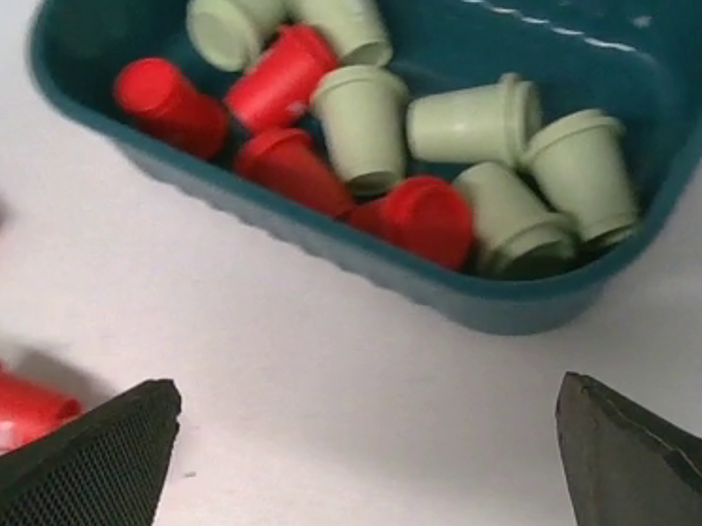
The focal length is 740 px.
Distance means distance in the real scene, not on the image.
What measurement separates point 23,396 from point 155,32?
172 mm

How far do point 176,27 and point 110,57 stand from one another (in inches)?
1.64

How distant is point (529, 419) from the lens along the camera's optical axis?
0.253 m

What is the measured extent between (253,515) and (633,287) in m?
0.159

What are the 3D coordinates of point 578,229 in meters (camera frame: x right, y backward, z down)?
(0.078, -0.254, -0.011)

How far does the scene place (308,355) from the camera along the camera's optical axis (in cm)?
27.8

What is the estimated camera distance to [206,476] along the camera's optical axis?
0.265 m

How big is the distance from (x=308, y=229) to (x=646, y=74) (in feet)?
0.534

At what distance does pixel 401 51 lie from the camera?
13.01 inches

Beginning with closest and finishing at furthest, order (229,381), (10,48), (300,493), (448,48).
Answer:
1. (300,493)
2. (229,381)
3. (448,48)
4. (10,48)

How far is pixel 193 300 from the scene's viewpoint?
29.8 centimetres

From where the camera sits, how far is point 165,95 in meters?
0.290

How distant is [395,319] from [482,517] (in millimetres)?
78

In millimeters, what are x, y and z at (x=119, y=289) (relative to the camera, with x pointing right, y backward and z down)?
(-95, -307, 11)

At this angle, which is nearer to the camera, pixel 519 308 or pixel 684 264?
pixel 519 308

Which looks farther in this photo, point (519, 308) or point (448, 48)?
point (448, 48)

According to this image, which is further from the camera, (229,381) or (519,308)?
(229,381)

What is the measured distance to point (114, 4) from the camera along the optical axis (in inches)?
12.45

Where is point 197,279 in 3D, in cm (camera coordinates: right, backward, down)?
(-6.2, -30.2, 0.7)

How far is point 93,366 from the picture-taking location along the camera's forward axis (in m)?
0.294

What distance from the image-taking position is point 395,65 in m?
0.328

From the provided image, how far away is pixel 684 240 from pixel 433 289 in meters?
0.114

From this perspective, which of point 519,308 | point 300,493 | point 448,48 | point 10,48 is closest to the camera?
point 519,308
